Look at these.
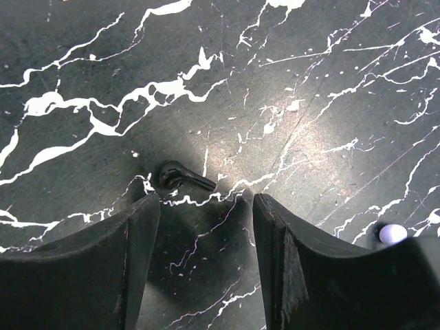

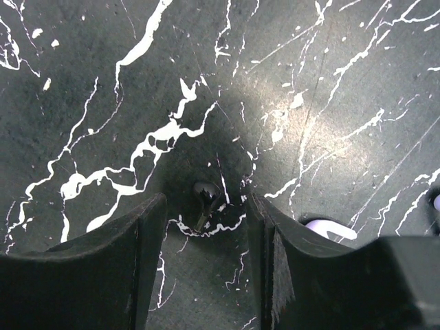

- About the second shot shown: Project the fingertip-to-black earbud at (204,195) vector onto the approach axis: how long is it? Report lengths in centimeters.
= 1.1
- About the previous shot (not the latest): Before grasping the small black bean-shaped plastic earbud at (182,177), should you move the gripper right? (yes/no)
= no
